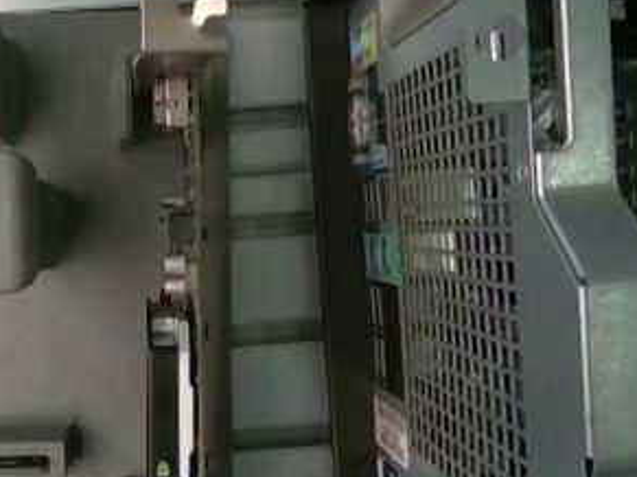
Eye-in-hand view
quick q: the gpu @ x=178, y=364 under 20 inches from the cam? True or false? True.
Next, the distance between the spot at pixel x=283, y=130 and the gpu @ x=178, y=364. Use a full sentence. Measured point to point, the spot at pixel x=283, y=130 and the gpu @ x=178, y=364 are 4.6 inches apart.
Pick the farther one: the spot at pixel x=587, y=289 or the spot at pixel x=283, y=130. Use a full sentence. Between the spot at pixel x=283, y=130 and the spot at pixel x=587, y=289, the one that lies farther from the camera is the spot at pixel x=283, y=130.
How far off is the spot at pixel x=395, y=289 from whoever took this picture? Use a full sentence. The depth of the spot at pixel x=395, y=289 is 11.1 inches.
